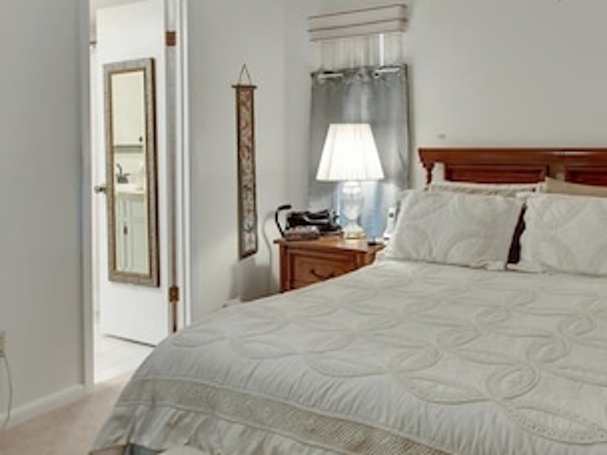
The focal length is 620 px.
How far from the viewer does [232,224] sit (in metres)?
4.02

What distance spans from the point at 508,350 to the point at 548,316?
38 centimetres

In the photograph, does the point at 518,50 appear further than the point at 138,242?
No

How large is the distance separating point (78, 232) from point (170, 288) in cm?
83

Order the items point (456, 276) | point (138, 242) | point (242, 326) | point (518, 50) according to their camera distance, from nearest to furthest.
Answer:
point (242, 326), point (456, 276), point (518, 50), point (138, 242)

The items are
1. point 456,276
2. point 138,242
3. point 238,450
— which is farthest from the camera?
point 138,242

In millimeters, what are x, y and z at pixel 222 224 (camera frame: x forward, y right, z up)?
(3947, -493, 30)

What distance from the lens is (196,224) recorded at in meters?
3.76

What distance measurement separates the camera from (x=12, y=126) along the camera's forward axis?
2869 millimetres

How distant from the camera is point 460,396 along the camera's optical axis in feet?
4.51

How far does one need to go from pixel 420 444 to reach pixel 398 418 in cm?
8

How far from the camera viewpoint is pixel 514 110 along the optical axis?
10.8 feet

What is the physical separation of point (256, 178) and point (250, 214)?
0.24m

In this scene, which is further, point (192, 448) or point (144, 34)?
point (144, 34)

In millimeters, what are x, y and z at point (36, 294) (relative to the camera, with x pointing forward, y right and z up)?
(3044, -1230, -301)

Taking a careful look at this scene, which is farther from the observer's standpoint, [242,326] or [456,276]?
[456,276]

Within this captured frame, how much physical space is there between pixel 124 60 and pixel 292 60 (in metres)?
1.10

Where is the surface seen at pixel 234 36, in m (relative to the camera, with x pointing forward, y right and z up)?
(3.89, -0.43, 1.22)

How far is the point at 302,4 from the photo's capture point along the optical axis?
414cm

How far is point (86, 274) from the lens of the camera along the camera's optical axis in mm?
3209

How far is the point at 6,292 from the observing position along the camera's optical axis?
9.63 feet

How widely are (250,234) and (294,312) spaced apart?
207 centimetres

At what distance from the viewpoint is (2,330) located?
2935 mm
